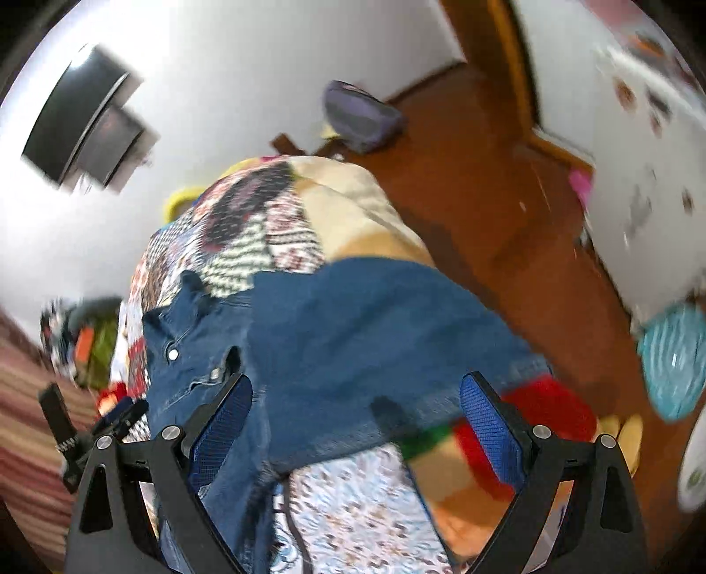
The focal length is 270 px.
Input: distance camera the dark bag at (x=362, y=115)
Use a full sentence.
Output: The distance between the lens and the dark bag at (x=362, y=115) is 1217 mm.
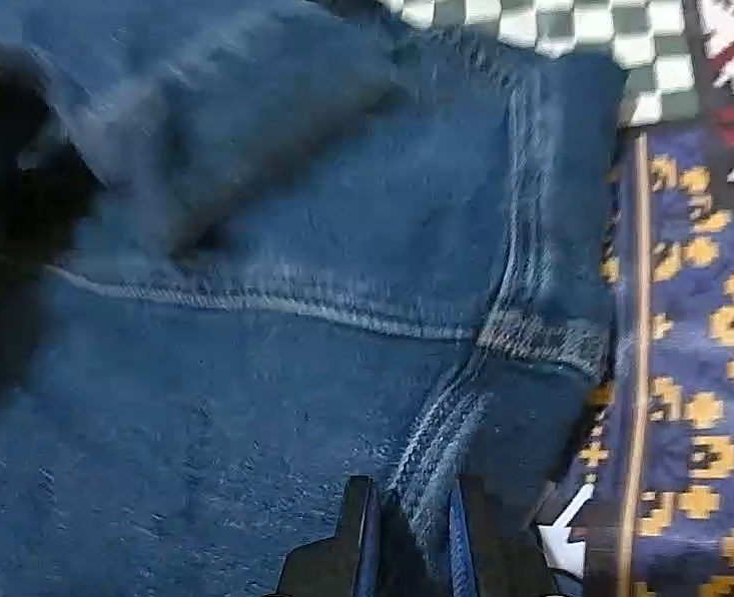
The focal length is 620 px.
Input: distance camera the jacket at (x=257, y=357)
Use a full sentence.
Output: The distance between the lens and the jacket at (x=257, y=357) is 167 mm.
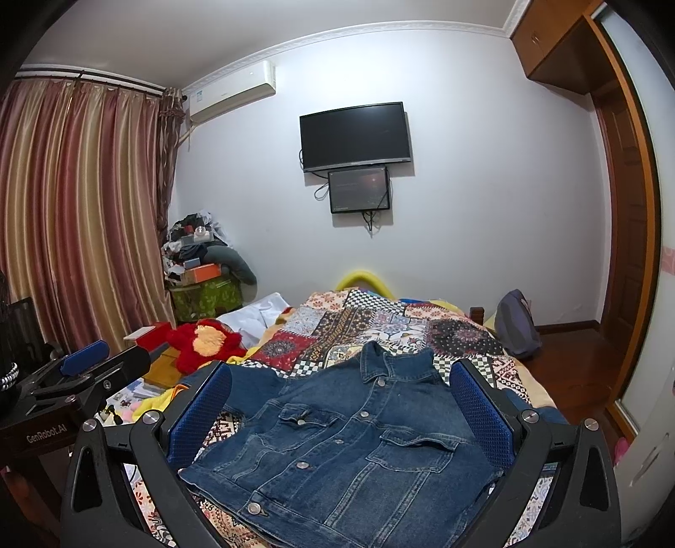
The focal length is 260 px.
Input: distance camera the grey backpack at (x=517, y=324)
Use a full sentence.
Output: The distance between the lens and the grey backpack at (x=517, y=324) is 1429 mm.
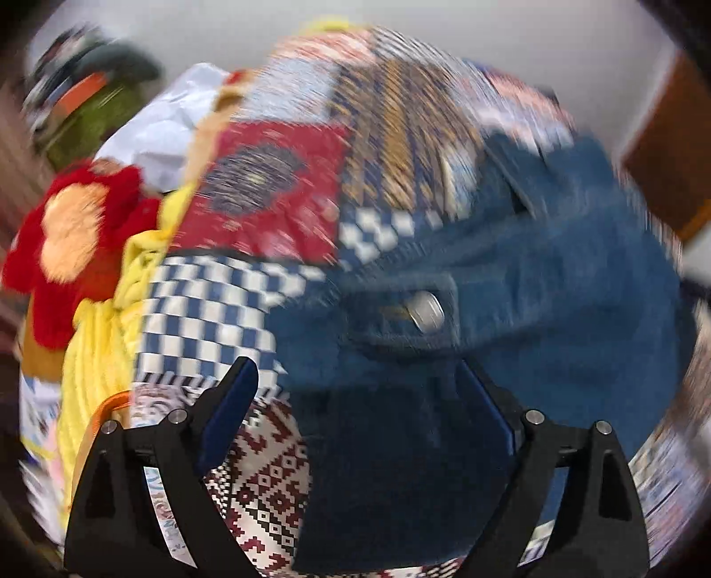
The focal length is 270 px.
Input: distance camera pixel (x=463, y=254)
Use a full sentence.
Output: The distance between the lens and pixel (x=463, y=254) is 193 mm.
